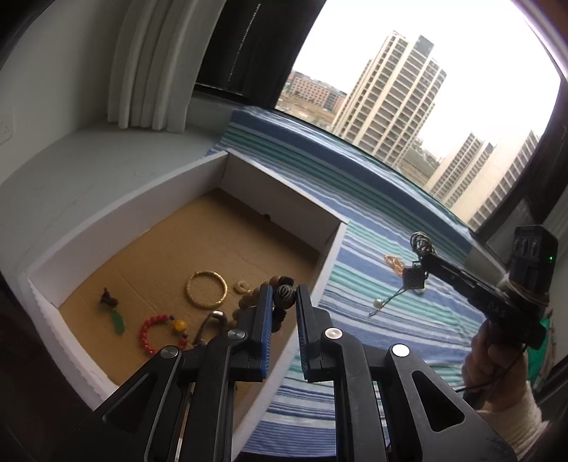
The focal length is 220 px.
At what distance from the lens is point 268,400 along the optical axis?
16.5cm

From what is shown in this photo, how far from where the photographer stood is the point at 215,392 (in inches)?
1.94

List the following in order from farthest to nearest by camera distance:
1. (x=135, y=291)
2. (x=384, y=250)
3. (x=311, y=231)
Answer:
(x=384, y=250), (x=311, y=231), (x=135, y=291)

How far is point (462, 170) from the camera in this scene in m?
0.769

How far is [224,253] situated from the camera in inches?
15.08

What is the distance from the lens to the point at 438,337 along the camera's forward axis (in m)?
0.433

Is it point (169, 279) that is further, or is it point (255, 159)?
point (255, 159)

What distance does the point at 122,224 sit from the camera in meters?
0.273

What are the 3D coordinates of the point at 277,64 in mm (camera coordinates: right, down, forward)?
(-17, -630, 625)

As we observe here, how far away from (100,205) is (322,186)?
642 millimetres

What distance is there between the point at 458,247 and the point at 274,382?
104.7cm

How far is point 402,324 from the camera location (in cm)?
42.6

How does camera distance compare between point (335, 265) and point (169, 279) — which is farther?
point (335, 265)

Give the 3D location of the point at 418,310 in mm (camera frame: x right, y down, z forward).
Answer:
(364, 199, 478)

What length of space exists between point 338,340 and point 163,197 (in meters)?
0.366

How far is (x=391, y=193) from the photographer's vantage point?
726 millimetres

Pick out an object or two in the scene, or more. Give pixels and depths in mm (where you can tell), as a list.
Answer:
- brown wooden bead bracelet (246,302)
- white box (284,213): 471 mm
- grey ledge (89,167)
- red bead bracelet (162,334)
- gold bangle (206,294)
- white curtain (149,71): 462 mm

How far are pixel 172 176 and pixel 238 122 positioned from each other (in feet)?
1.438
